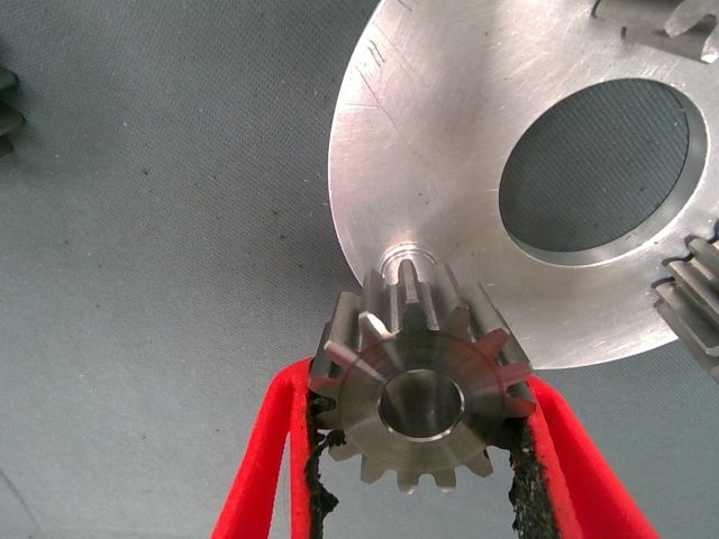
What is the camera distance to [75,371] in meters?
0.166

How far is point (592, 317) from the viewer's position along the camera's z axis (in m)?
0.140

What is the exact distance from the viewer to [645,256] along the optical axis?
0.421 ft

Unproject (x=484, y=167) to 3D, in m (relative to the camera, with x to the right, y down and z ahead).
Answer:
(0.030, -0.027, 0.110)

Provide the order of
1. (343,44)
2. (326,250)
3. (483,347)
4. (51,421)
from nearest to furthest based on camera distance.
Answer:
(483,347)
(343,44)
(326,250)
(51,421)

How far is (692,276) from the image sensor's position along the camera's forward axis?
125 millimetres

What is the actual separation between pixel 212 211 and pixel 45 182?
0.152ft

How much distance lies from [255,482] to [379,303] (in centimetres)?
3.6

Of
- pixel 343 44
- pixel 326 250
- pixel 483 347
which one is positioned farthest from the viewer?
pixel 326 250

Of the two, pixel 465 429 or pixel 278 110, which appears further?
pixel 278 110

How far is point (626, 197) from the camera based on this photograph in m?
0.122

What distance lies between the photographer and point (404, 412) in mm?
80

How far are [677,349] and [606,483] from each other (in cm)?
11.8

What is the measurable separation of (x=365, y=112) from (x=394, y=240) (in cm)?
3.4

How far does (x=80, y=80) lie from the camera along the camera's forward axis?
0.106 metres

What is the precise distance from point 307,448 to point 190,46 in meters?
0.093

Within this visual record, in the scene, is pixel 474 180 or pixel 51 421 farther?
pixel 51 421

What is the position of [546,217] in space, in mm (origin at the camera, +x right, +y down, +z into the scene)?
(52, -17, 126)

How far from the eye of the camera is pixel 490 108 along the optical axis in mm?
103

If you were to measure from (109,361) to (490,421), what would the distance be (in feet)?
0.475

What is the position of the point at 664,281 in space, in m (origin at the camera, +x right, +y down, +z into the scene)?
(0.091, 0.002, 0.132)

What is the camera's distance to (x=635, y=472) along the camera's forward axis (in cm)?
20.6

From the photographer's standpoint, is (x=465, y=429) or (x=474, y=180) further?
(x=474, y=180)
